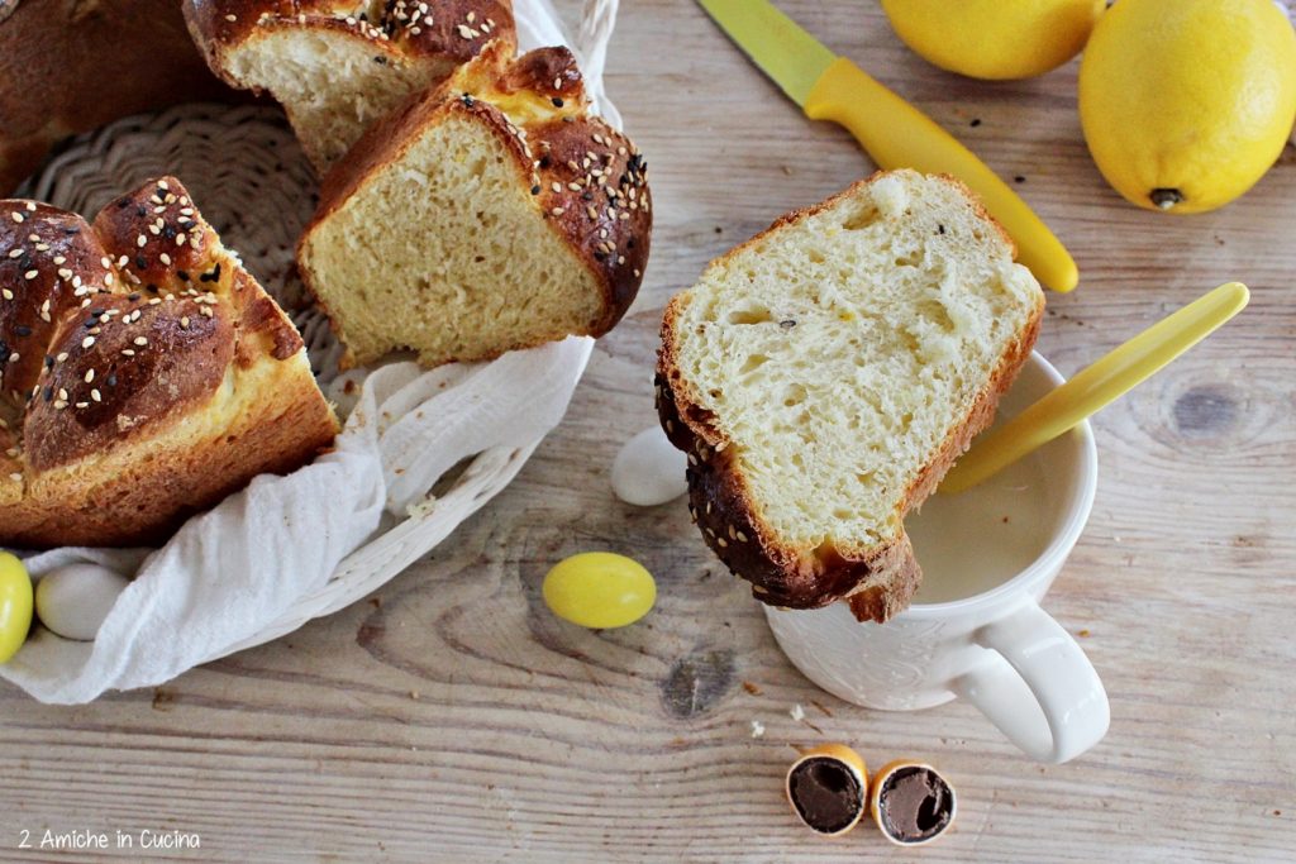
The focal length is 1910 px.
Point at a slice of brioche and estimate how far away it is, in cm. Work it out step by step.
Position in the image: (841, 385)
Opposite edges: (747, 576), (946, 178)
Apparent span = √((946 - 747)² + (576 - 178)²) = 445 px
Actual span ≈ 11.8 cm
Distance from the camera = focal length · actual span / apparent span = 1910 · 11.8 / 445 = 50.6 cm
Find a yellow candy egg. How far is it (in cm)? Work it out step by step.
Position in the image: (599, 590)
Opposite edges: (543, 587), (656, 592)
Apparent span = √((656 - 543)² + (592 - 587)²) = 113 px
Actual span ≈ 3.4 cm
Distance from the camera = focal length · actual span / apparent span = 1910 · 3.4 / 113 = 57.5 cm
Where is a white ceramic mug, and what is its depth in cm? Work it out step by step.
Position in the image: (986, 617)
Opposite edges: (913, 707), (1091, 432)
Apparent span = √((1091 - 913)² + (707 - 432)²) = 328 px
Actual span ≈ 9.1 cm
Distance from the camera = focal length · actual span / apparent span = 1910 · 9.1 / 328 = 53.0 cm
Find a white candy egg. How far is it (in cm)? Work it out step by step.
Position in the image: (77, 598)
Opposite edges: (38, 616), (123, 577)
Apparent span = √((123 - 38)² + (616 - 577)²) = 94 px
Actual span ≈ 2.7 cm
Distance from the camera = focal length · actual span / apparent span = 1910 · 2.7 / 94 = 54.9 cm
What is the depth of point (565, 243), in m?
0.553
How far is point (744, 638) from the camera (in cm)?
58.6
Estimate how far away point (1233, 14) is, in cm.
58.1
